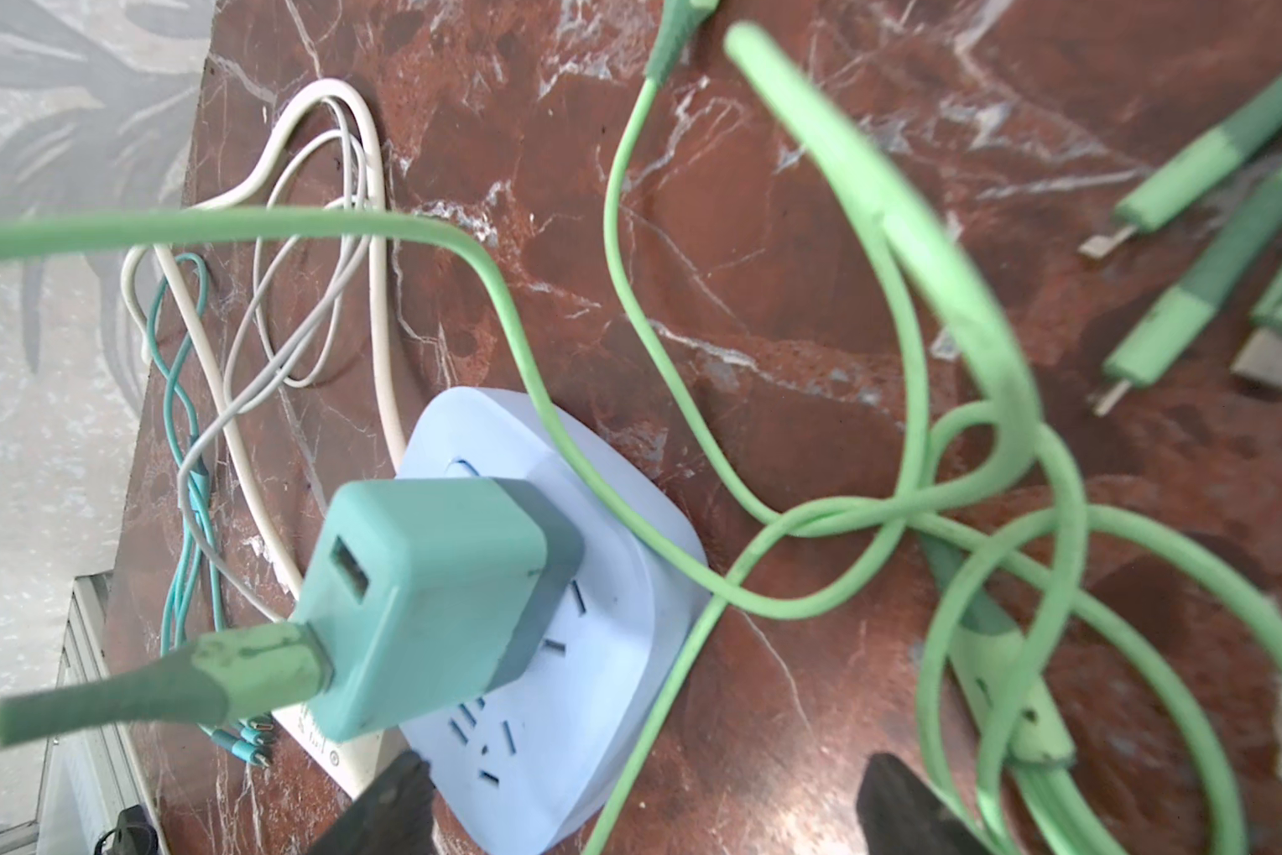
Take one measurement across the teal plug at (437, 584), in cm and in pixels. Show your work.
Real size ≈ 4.5 cm
Edges: (416, 479), (461, 701)
Size in the image = √((461 - 416)² + (701 - 479)²) = 227 px
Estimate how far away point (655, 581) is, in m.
0.121
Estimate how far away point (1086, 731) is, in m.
0.101
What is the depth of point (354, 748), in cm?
18.8
